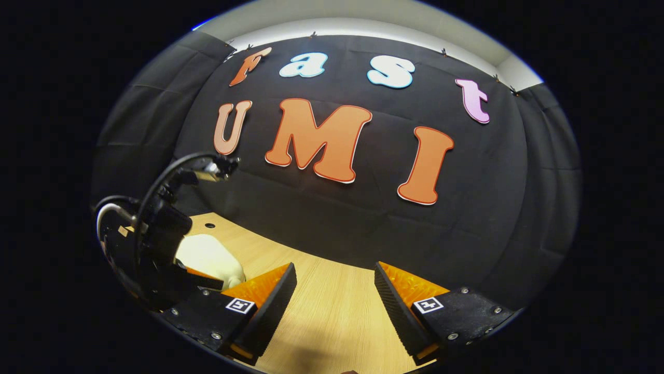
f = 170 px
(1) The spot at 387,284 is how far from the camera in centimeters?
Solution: 10.1 cm.
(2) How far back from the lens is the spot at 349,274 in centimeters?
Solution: 62.4 cm.
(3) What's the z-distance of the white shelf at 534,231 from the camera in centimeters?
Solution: I can't answer that: there isn't a white shelf in the photo.
